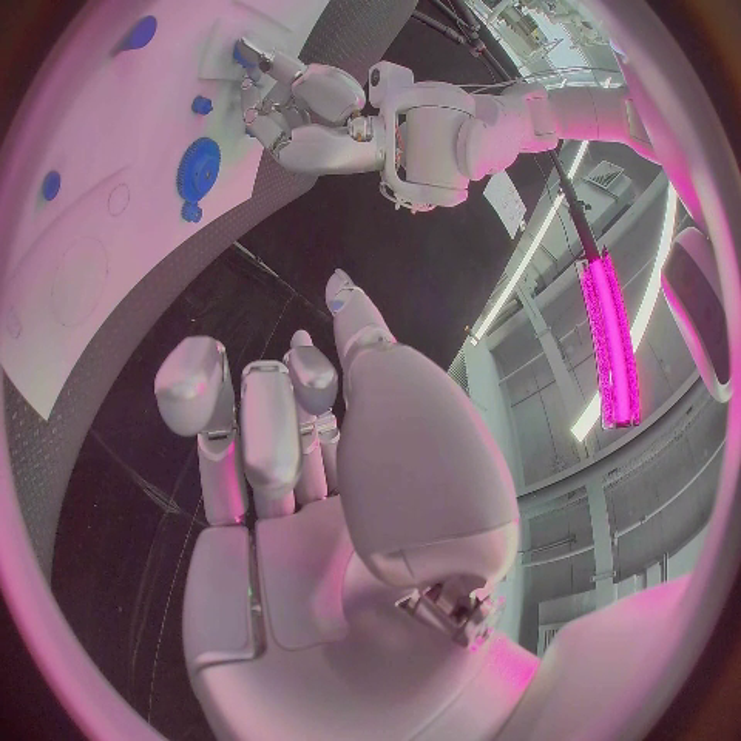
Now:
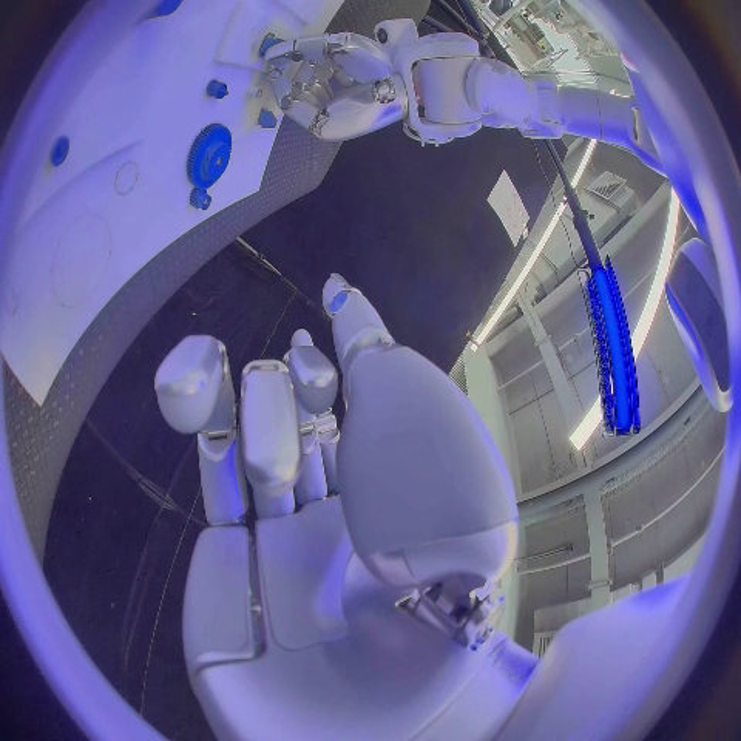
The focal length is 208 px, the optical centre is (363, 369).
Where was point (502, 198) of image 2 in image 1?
[498, 191]
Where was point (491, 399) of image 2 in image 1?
[492, 392]
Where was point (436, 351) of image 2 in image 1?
[435, 347]
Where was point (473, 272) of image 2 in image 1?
[470, 266]
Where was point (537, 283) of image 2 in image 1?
[537, 274]
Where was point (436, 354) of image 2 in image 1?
[435, 351]
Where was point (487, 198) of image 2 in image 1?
[482, 192]
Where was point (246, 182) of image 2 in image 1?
[237, 192]
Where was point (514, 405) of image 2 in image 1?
[516, 397]
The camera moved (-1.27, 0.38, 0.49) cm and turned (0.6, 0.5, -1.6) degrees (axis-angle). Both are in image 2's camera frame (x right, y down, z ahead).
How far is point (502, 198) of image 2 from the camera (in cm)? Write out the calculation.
Match in image 1: (498, 191)
Lens distortion: too large to triangulate
Depth by eye ≈ 87.1 cm
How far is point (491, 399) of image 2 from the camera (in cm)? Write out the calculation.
Match in image 1: (492, 392)
Lens distortion: too large to triangulate
Depth by eye ≈ 227.6 cm
